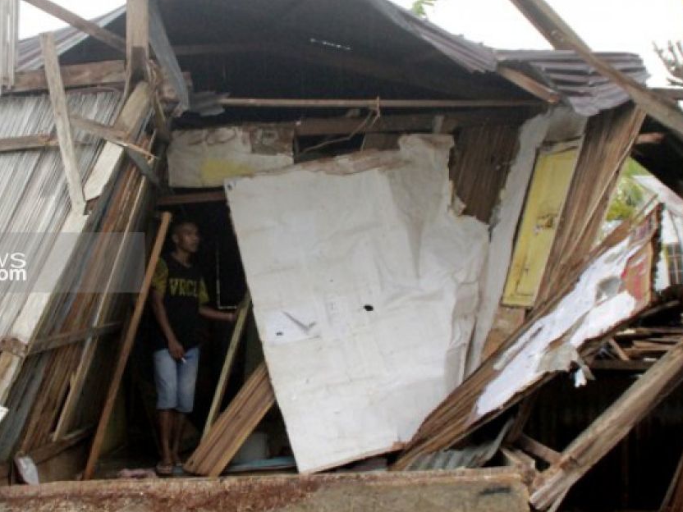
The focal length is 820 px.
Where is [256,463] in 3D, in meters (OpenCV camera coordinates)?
(-0.59, 1.45, 5.72)

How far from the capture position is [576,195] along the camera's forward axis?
5449 millimetres

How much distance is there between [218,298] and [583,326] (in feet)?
12.3

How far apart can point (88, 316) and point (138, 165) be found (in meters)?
1.03

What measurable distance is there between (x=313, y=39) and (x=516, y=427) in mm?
2779

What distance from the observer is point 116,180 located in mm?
4532

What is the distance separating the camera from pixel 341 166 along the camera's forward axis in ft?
19.0

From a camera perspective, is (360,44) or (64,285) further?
(360,44)

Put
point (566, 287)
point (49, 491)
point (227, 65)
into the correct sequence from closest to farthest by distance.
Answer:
point (49, 491) < point (566, 287) < point (227, 65)

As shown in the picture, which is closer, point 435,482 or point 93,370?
point 435,482

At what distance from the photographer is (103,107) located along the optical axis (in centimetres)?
441

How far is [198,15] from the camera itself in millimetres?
5133

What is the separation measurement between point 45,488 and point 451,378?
2.76 metres

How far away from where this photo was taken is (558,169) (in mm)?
5654

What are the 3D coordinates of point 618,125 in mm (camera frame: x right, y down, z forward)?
(1733, -821, 5280)

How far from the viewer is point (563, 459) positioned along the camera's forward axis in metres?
3.98

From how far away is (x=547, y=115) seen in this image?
5784 mm

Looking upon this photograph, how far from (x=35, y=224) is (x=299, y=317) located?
199 cm

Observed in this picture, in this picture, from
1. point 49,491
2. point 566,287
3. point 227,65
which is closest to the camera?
point 49,491

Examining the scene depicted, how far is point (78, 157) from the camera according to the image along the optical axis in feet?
13.8

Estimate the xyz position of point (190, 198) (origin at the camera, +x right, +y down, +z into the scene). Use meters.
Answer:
(-1.10, -0.42, 5.98)

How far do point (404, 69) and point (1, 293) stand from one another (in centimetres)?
308

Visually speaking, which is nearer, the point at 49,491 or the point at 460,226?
the point at 49,491
